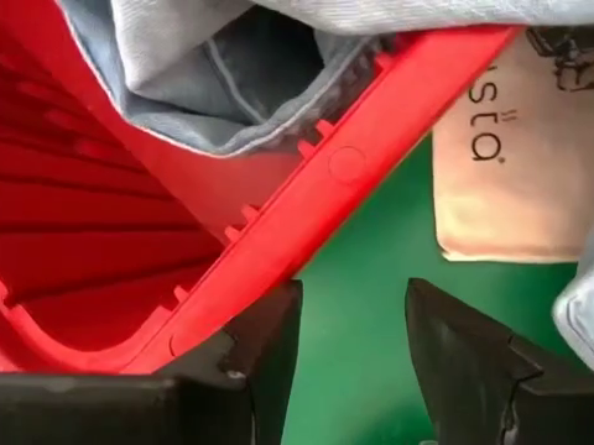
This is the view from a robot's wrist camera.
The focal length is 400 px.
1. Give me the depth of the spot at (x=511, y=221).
Around 254 mm
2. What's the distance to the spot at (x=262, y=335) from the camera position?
Around 71 mm
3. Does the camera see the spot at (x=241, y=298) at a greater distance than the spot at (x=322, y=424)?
No
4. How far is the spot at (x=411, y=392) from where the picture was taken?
Around 283 mm
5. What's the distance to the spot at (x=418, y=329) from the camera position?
Around 91 mm
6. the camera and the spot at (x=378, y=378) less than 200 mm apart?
No
